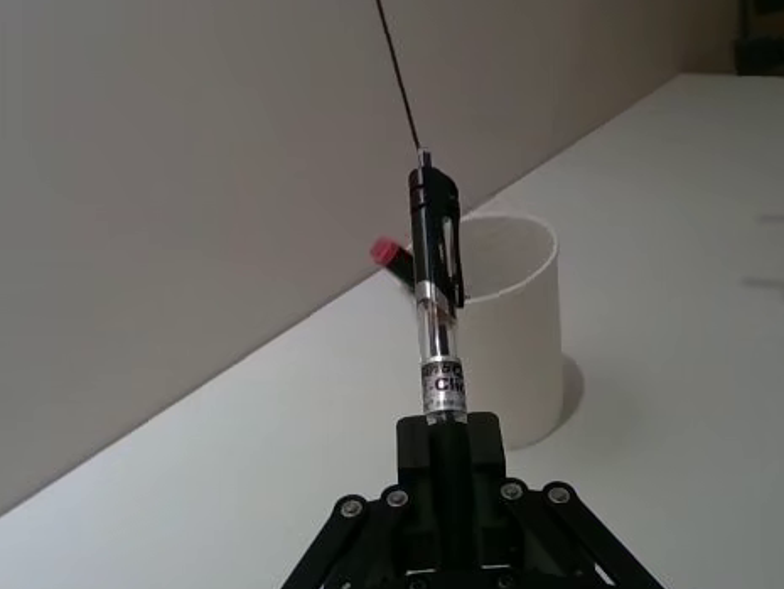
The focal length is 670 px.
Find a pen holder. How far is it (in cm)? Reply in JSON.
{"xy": [508, 346], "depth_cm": 33.3}
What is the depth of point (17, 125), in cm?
39.8
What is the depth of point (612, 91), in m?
0.761
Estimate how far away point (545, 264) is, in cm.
32.9
